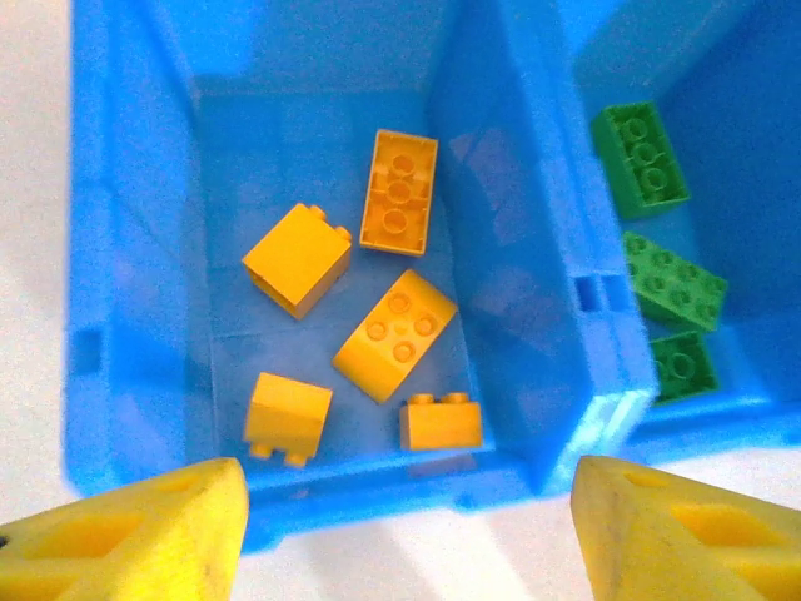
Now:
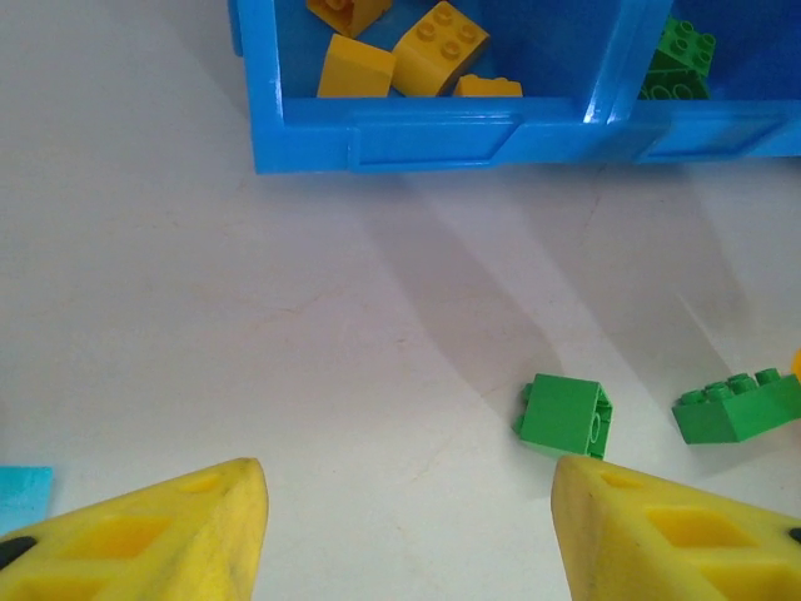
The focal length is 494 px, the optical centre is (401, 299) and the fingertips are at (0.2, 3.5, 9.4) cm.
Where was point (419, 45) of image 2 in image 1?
[369, 346]
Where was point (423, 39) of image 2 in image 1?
[374, 339]
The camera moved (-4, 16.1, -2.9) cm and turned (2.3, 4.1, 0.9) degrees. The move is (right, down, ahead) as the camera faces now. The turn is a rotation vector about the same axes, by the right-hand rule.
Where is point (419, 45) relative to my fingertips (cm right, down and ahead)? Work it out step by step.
In image 1: (369, 346)
Lens distortion: small
With the camera's turn undone = (369, 346) rotated by (-2.3, -4.1, -0.9) degrees = (334, 367)
Shift in y = 367 − 45 = 322 px
Pixels from centre = 367 − 299 = 68 px
Depth = (focal length × move down − pixels from centre × move ahead) ÷ shift = (494 × 16.1 − 68 × (-2.9)) ÷ 322 = (7953.4 − (-197.2)) ÷ 322 = 8150.6 ÷ 322 = 25.3 cm
Right of the camera = (x − centre x) × depth ÷ focal length = (419 − 401) × 25.3 ÷ 494 = 0.9 cm
Down from the camera = (y − centre y) × depth ÷ focal length = (45 − 299) × 25.3 ÷ 494 = -13.0 cm
Offset = (right, down, depth) − fingertips = (0.9, -13.0, 25.3) − (0.2, 3.5, 9.4) = (0.7, -16.5, 15.9) cm
Between the fingers? no
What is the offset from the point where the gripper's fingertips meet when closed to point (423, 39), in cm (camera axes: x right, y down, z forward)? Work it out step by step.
In image 1: (374, 339)
Lens distortion: small
With the camera's turn undone = (374, 339) rotated by (-2.3, -4.1, -0.9) degrees = (339, 360)
Shift in y = 360 − 39 = 321 px
Pixels from centre = 360 − 299 = 61 px
Depth = (focal length × move down − pixels from centre × move ahead) ÷ shift = (494 × 16.1 − 61 × (-2.9)) ÷ 321 = (7953.4 − (-176.9)) ÷ 321 = 8130.3 ÷ 321 = 25.3 cm
Right of the camera ≈ 1.2 cm
Down from the camera ≈ -13.5 cm
Offset = (right, down, depth) − fingertips = (1.2, -13.5, 25.3) − (0.2, 3.5, 9.4) = (1.0, -17.0, 15.9) cm
Between the fingers? no
